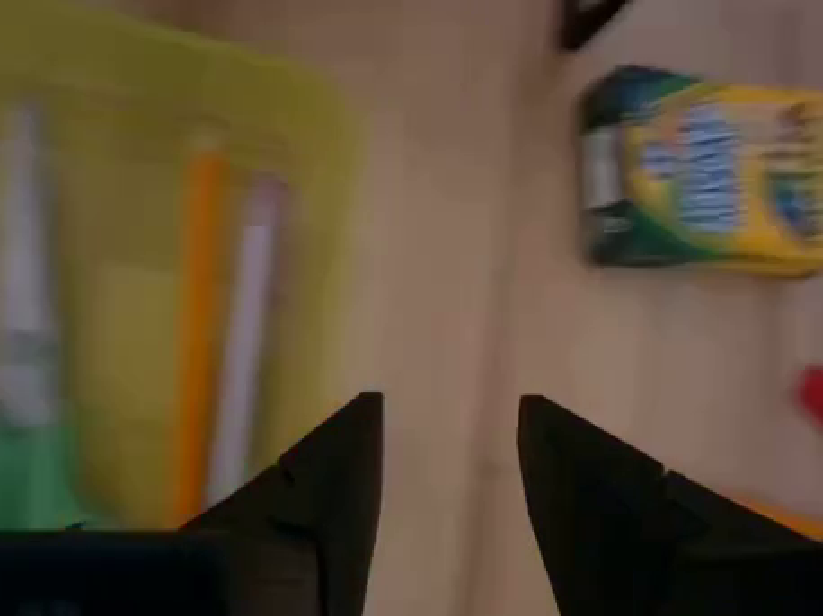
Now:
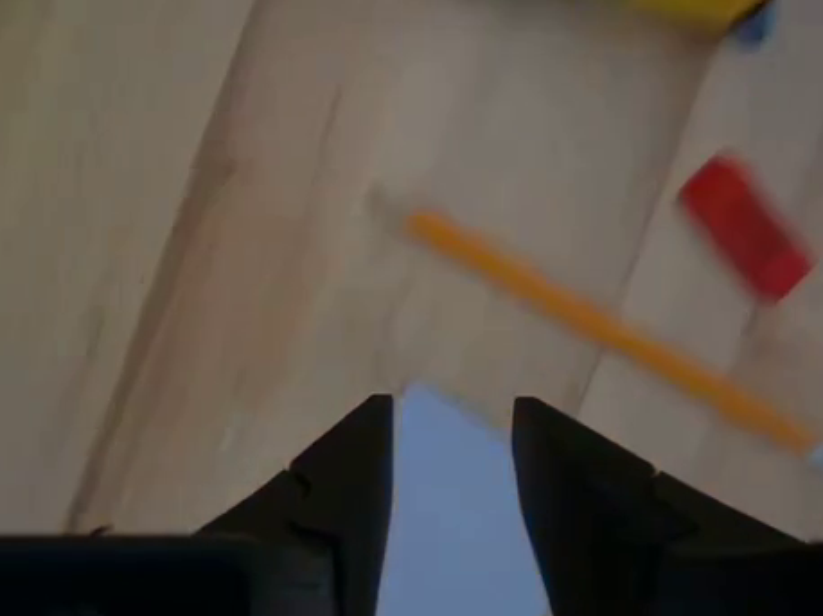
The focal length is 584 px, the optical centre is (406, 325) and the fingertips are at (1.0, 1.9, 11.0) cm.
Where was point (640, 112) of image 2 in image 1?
[755, 348]
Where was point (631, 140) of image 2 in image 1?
[754, 369]
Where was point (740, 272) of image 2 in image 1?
out of view
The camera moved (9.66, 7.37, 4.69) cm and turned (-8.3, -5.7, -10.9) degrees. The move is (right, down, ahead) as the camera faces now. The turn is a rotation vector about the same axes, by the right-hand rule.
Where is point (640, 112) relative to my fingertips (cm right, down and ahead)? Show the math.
Same point in image 1: (755, 348)
Lens distortion: small
Corrected for the turn = (755, 348) rotated by (8.3, 5.7, 10.9) degrees = (834, 338)
Shift in y = 338 - 112 = 226 px
Pixels from centre = 338 - 325 = 13 px
Depth = (focal length · move down - pixels from centre · move ahead) / shift = (584 · 7.37 - 13 · 4.69) / 226 = (4304.08 - 60.97) / 226 = 4243.11 / 226 = 18.8 cm
Right of the camera = (x - centre x) · depth / focal length = (640 - 406) · 18.8 / 584 = 7.5 cm
Down from the camera = (y - centre y) · depth / focal length = (112 - 325) · 18.8 / 584 = -6.9 cm
Offset = (right, down, depth) - fingertips = (7.5, -6.9, 18.8) - (1.0, 1.9, 11.0) = (6.5, -8.8, 7.8) cm
Between the fingers? no
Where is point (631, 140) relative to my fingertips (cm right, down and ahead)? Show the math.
Same point in image 1: (754, 369)
Lens distortion: small
Corrected for the turn = (754, 369) rotated by (8.3, 5.7, 10.9) degrees = (826, 359)
Shift in y = 359 - 140 = 219 px
Pixels from centre = 359 - 325 = 34 px
Depth = (focal length · move down - pixels from centre · move ahead) / shift = (584 · 7.37 - 34 · 4.69) / 219 = (4304.08 - 159.46) / 219 = 4144.62 / 219 = 18.9 cm
Right of the camera = (x - centre x) · depth / focal length = (631 - 406) · 18.9 / 584 = 7.3 cm
Down from the camera = (y - centre y) · depth / focal length = (140 - 325) · 18.9 / 584 = -6.0 cm
Offset = (right, down, depth) - fingertips = (7.3, -6.0, 18.9) - (1.0, 1.9, 11.0) = (6.3, -7.9, 7.9) cm
Between the fingers? no
